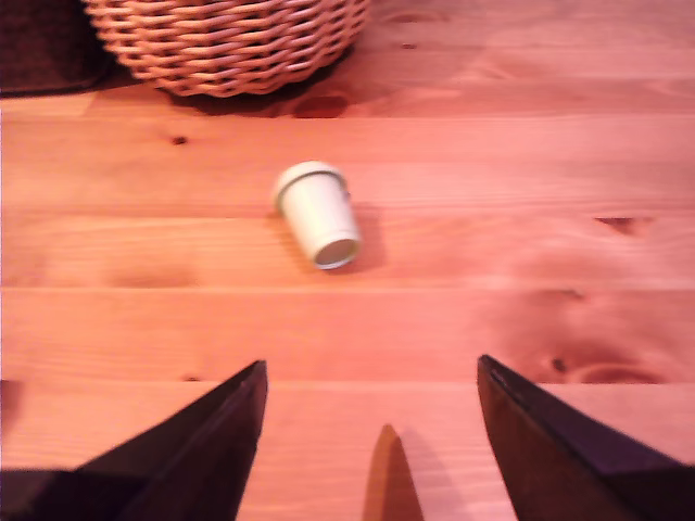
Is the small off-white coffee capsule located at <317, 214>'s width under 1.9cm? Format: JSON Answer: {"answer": false}
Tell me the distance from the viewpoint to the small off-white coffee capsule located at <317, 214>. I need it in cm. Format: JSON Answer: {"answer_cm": 21.6}
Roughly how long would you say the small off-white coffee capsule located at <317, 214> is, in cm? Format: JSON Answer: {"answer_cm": 5.0}
